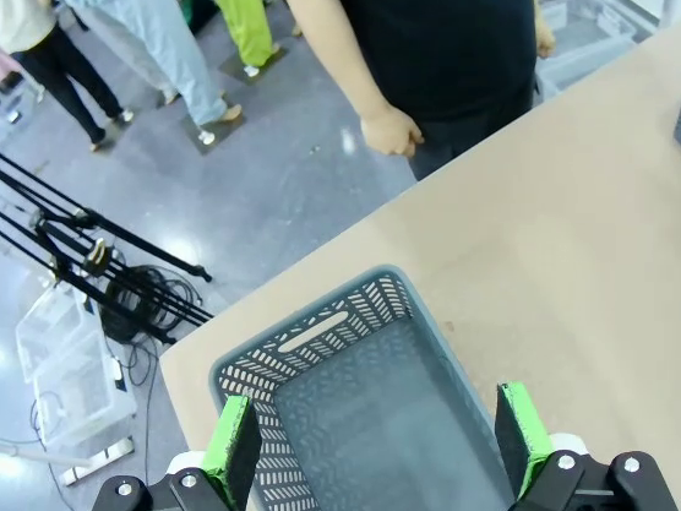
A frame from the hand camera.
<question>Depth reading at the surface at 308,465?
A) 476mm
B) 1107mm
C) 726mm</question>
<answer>A)</answer>
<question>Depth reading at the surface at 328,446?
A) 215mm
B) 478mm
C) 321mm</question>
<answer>B)</answer>
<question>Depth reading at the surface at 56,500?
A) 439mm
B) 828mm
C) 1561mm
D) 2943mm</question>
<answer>C)</answer>
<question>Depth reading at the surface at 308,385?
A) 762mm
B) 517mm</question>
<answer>B)</answer>
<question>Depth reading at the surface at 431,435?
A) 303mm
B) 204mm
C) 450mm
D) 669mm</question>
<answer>C)</answer>
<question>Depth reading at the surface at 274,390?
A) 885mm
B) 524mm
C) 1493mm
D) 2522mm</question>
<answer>B)</answer>
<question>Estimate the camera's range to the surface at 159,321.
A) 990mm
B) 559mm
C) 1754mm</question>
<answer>C)</answer>
